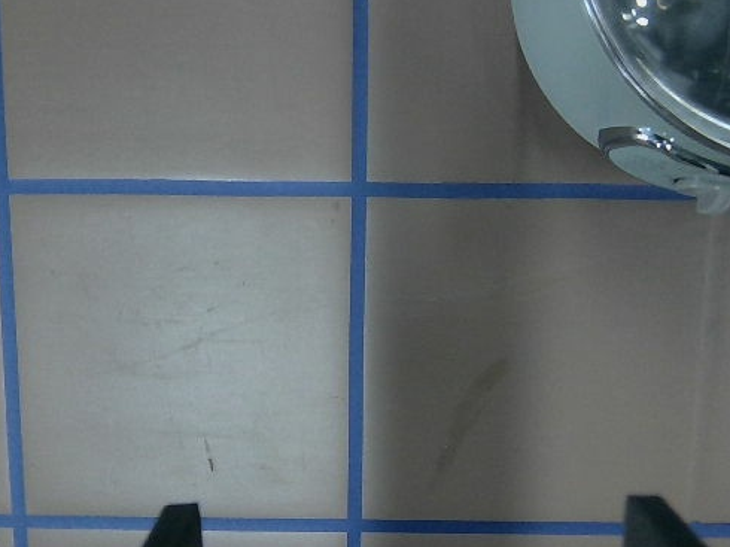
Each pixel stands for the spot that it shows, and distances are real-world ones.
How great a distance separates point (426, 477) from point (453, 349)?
0.311 feet

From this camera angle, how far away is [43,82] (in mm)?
449

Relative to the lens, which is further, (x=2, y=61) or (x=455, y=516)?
(x=455, y=516)

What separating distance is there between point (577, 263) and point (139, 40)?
1.066 ft

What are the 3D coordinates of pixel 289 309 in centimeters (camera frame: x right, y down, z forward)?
(-5.2, 2.4, 47.2)

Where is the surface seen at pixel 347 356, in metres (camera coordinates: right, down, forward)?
(-0.012, 0.058, 0.477)

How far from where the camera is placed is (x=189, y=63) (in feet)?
1.469

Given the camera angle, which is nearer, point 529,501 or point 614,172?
point 614,172

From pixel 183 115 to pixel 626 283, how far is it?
1.041ft

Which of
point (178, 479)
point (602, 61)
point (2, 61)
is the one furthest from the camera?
point (178, 479)

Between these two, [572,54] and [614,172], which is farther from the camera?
[614,172]

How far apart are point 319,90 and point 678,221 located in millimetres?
254

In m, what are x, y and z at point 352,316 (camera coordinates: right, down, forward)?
(-0.009, 0.030, 0.473)

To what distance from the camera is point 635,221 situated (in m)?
0.463

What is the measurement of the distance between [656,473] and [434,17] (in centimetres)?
34.9

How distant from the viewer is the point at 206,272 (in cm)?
46.8

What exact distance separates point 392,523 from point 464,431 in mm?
85

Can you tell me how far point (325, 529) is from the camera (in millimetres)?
496

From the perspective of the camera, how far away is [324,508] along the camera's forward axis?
1.619ft

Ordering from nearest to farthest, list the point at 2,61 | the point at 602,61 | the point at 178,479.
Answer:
1. the point at 602,61
2. the point at 2,61
3. the point at 178,479

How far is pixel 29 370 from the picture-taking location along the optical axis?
18.82 inches

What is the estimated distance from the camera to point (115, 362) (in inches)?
18.80

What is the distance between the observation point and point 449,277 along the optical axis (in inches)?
18.46
